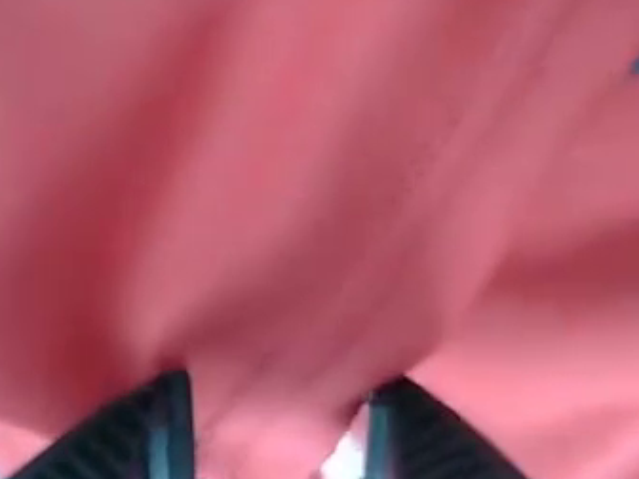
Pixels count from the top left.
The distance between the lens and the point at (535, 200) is 13 cm.
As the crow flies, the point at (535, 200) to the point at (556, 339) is 2 cm.
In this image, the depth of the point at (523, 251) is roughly 13 cm.
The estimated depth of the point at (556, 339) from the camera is 13 cm.
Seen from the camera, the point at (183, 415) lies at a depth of 12 cm.
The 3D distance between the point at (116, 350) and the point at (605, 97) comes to 8 cm.
